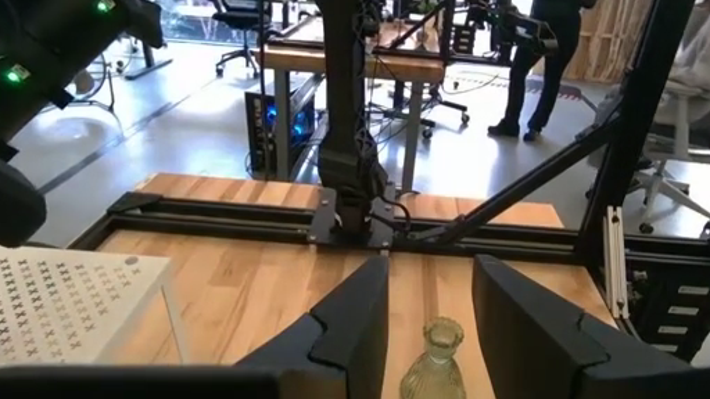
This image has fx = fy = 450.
How far is pixel column 709, row 147 from where the picture was taken? Measure in meters. Digits only.
2.04

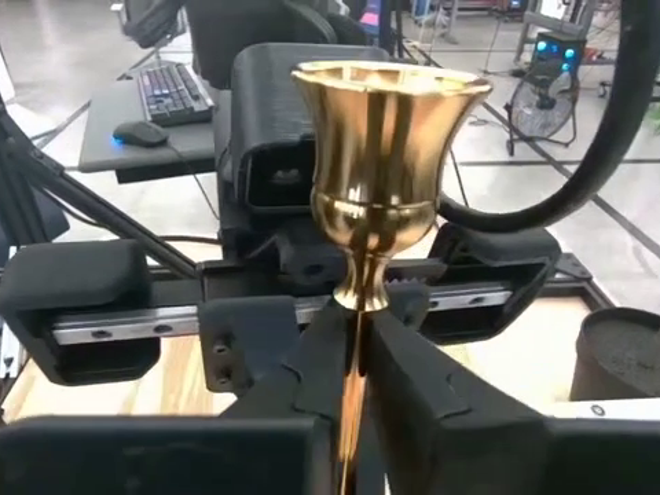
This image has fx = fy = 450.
How far is pixel column 311, row 388 from where the picture was taken? Measure in meters. Digits only.
0.06

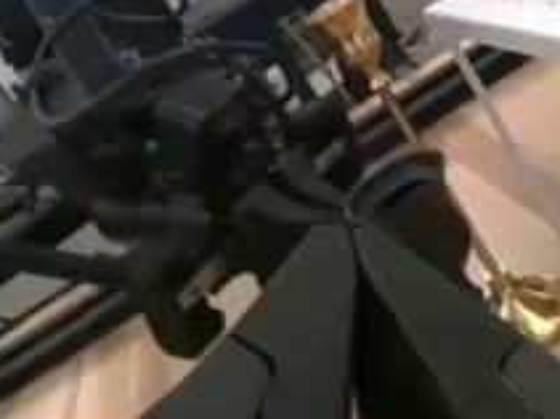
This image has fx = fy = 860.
How far is pixel column 107, row 391 from where the picture was taken? Measure in meters. Digits only.
0.70

